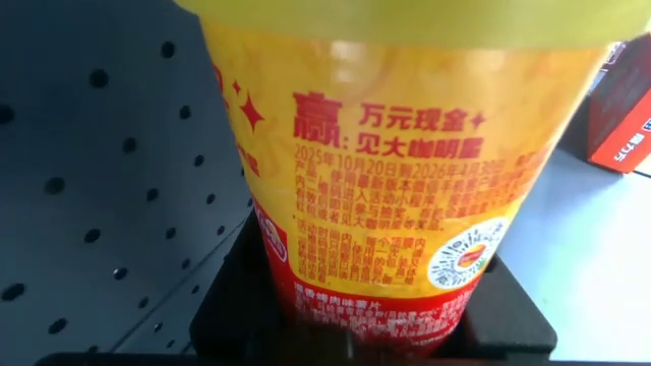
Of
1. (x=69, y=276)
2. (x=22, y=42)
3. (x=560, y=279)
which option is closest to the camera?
(x=22, y=42)

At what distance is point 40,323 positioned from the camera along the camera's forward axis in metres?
0.108

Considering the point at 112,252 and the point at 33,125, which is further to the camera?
the point at 112,252

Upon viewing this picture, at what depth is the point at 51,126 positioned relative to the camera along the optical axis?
0.295 ft

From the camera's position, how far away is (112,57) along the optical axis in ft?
0.316

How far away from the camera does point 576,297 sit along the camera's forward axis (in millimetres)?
238

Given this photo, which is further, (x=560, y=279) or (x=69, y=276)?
(x=560, y=279)

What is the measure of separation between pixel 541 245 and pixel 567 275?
0.092ft

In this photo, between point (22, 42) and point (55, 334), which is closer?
point (22, 42)

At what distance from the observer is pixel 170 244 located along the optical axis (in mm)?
147

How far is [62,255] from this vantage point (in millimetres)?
106

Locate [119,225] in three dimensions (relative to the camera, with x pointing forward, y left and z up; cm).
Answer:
(12.0, 7.5, -1.4)

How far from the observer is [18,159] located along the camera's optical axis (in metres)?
0.086

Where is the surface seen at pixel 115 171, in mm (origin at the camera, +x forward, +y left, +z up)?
(111, 71, 5)

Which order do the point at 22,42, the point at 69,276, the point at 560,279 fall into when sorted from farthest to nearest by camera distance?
the point at 560,279, the point at 69,276, the point at 22,42

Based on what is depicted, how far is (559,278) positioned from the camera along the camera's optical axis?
0.248m

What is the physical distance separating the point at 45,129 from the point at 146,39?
4.0 cm

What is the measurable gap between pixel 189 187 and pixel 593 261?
0.304 m

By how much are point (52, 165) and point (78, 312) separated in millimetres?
59

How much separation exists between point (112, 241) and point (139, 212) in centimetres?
1.3

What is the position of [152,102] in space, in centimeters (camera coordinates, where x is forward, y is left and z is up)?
(11.3, 5.9, 2.9)

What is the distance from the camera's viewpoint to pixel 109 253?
121mm

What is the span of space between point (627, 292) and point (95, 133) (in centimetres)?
34.2
